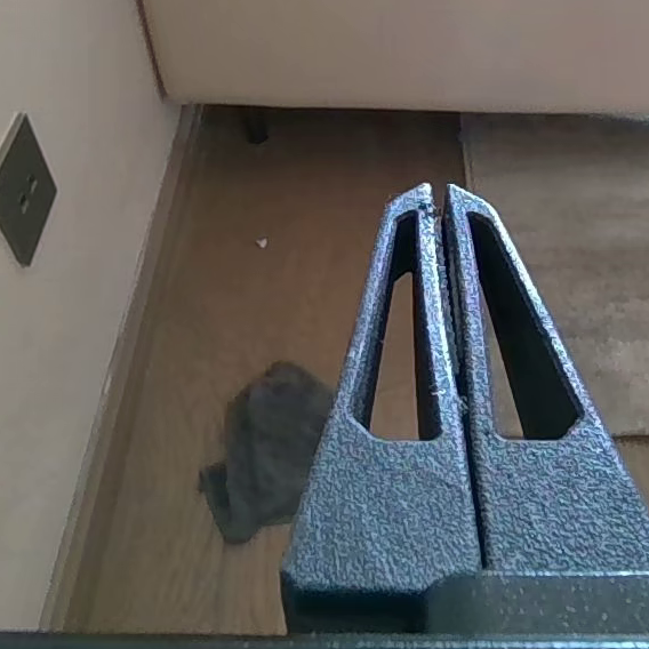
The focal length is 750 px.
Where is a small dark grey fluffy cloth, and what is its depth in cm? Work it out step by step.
Pixel: (254, 485)
Opposite edges: (230, 543), (294, 363)
Size in pixels = √((294 − 230)² + (543 − 363)²) = 191 px
True size ≈ 20.9 cm
Distance from the camera = focal length × true size / size in pixels = 750 × 20.9 / 191 = 82.1 cm
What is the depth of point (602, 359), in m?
0.89
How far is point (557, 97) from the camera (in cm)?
94.0
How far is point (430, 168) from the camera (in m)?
1.09
